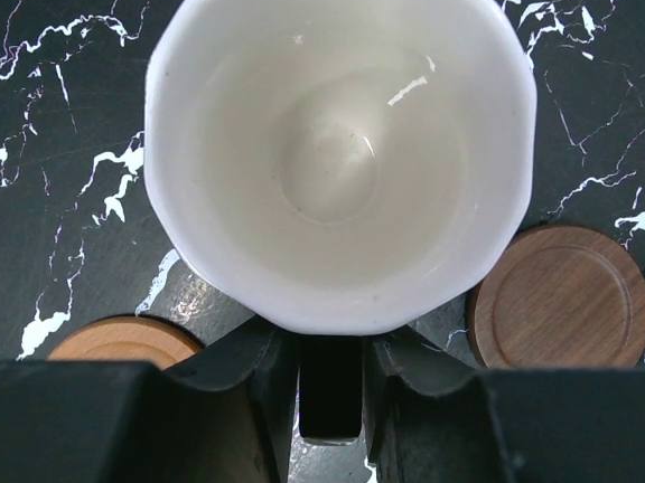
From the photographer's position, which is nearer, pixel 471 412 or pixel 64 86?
pixel 471 412

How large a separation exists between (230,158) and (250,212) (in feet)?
0.051

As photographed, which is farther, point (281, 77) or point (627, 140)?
point (627, 140)

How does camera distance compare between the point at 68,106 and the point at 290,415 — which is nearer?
the point at 290,415

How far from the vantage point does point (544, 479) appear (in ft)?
0.094

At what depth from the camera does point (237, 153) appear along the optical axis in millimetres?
119

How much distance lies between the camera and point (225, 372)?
74mm

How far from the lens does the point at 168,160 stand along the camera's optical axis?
99 mm

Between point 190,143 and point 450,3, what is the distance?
0.068 m

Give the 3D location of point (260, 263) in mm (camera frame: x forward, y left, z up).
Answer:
(108, 15, -5)

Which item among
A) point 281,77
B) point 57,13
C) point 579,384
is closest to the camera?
point 579,384

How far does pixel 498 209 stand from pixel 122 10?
19.6 cm

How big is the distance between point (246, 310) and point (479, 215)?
0.450ft

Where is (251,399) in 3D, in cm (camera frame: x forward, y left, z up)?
(7.0, 1.1, -2.5)

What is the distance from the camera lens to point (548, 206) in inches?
8.28

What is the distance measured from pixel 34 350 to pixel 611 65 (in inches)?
12.28

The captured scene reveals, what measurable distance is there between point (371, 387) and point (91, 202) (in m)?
0.170

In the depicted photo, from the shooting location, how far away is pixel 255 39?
10.6 cm

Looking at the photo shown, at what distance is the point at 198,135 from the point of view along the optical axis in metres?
0.106

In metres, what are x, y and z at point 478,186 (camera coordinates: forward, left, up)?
(0.105, -0.038, 0.013)

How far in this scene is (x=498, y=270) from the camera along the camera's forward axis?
20.5 centimetres

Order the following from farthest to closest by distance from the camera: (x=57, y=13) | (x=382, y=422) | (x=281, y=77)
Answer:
(x=57, y=13)
(x=281, y=77)
(x=382, y=422)

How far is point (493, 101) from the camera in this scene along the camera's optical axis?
10.1cm
